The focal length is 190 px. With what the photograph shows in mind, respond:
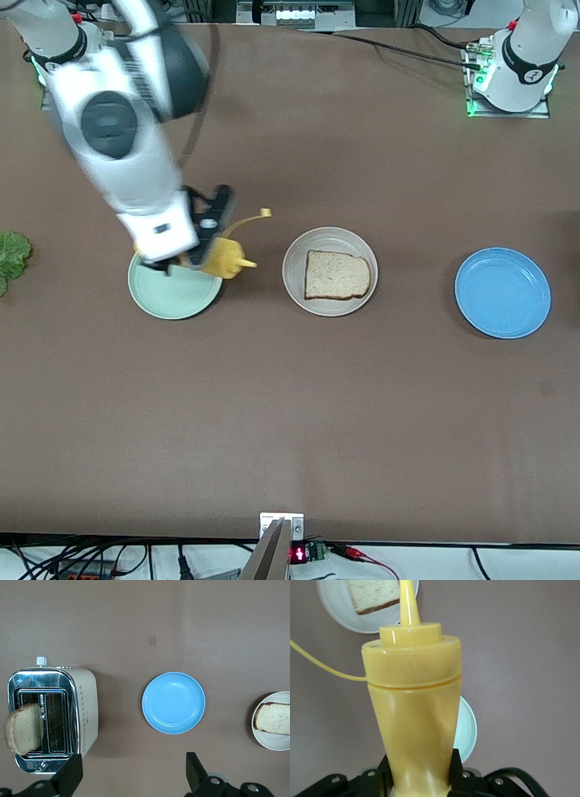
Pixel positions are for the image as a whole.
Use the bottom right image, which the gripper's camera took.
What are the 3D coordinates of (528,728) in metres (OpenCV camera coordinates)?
(0.203, 0.086, 0.403)

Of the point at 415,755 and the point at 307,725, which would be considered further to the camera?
the point at 307,725

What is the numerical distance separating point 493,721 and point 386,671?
0.368 meters

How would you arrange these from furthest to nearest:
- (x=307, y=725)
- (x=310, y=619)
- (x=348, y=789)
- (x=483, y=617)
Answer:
(x=307, y=725), (x=310, y=619), (x=483, y=617), (x=348, y=789)

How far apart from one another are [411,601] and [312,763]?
0.522 m

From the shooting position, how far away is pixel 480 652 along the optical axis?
0.390m

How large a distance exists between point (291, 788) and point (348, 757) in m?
0.177

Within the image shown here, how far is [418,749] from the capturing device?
9.6 centimetres

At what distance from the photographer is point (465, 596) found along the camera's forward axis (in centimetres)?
37.8

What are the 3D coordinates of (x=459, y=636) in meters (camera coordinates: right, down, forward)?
(0.051, -0.107, 0.390)

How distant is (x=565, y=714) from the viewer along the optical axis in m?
0.392

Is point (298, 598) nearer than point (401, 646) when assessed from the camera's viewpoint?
No

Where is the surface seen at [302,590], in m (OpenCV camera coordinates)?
(-0.283, -0.209, 0.402)

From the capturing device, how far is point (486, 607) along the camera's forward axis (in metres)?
0.378

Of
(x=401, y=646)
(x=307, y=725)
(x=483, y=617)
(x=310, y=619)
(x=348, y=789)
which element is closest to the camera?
(x=401, y=646)

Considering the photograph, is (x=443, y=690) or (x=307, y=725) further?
(x=307, y=725)

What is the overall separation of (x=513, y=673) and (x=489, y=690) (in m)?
0.061

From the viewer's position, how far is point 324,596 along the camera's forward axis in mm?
379

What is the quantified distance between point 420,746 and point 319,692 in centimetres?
42.3

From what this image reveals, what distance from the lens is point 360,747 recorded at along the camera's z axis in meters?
0.442

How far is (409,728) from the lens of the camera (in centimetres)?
9.0

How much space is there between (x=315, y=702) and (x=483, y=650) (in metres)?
0.397

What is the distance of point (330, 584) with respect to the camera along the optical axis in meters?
0.381
